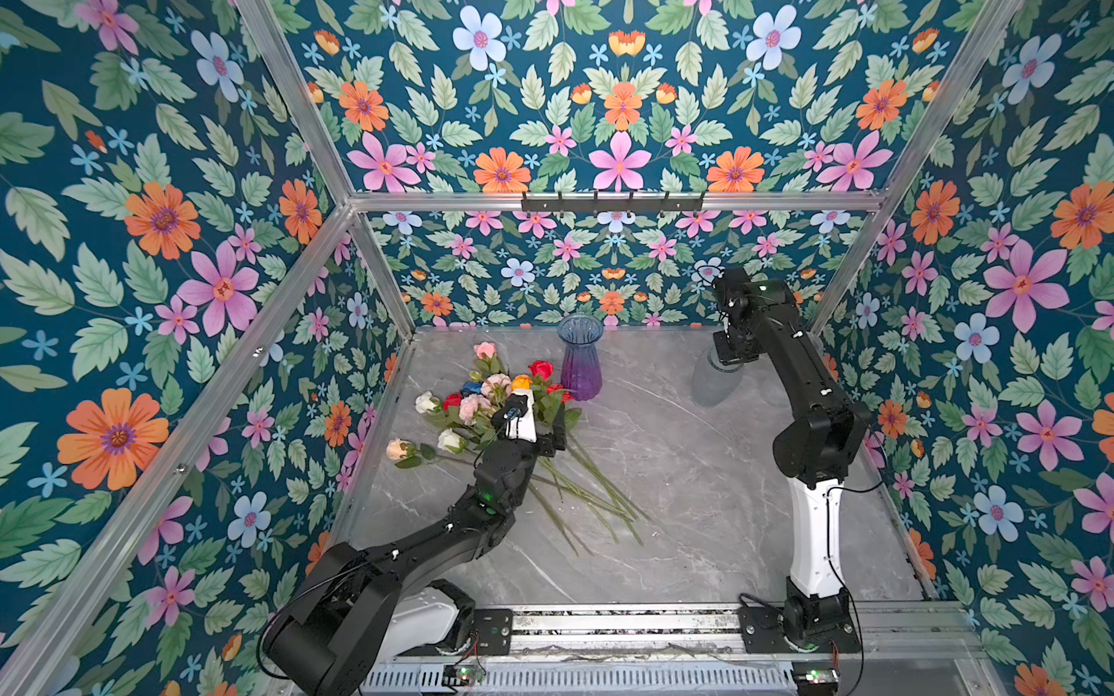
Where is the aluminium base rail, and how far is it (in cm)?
(614, 651), 73.7 cm
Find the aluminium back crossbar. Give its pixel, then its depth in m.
(617, 203), 0.932 m
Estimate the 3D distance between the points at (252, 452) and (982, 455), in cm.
125.6
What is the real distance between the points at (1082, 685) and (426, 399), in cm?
122.1
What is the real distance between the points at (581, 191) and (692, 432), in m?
0.61
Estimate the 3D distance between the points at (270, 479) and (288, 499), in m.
0.07
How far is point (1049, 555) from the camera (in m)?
0.64
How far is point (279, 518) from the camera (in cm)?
78.0
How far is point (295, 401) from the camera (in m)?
0.82
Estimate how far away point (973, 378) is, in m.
0.76
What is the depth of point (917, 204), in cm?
88.4
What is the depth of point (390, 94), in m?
0.79
